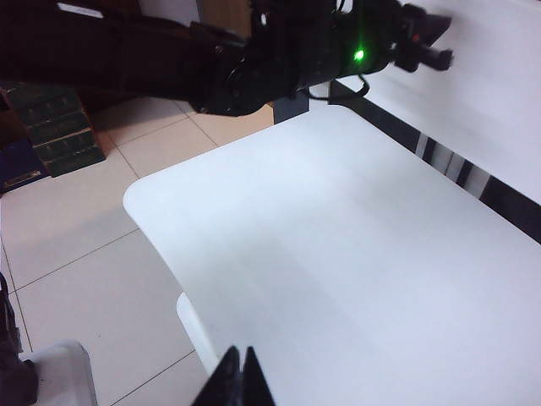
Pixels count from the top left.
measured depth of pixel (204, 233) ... 22.8 inches
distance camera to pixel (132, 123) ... 86.5 inches
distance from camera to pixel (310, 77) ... 13.7 inches
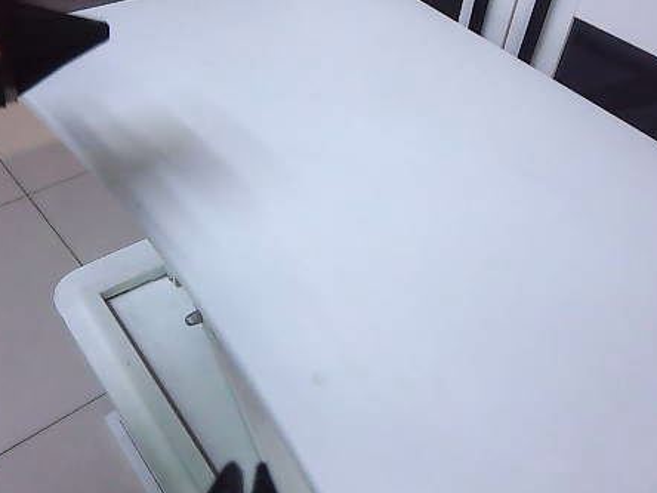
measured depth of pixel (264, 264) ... 18.9 inches
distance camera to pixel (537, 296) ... 19.0 inches
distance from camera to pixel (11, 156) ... 67.8 inches
